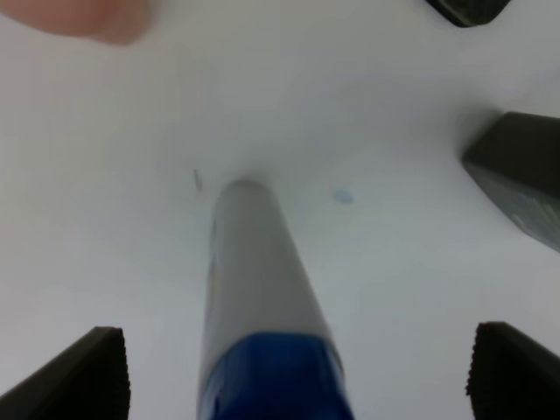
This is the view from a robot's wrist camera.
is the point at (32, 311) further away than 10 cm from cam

Yes.

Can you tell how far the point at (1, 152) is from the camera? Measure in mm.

245 mm.

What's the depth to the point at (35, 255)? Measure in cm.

26.2 cm.

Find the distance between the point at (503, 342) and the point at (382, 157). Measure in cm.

16.9 cm.

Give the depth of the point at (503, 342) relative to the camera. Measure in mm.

107 mm.

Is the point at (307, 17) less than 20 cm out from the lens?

No.

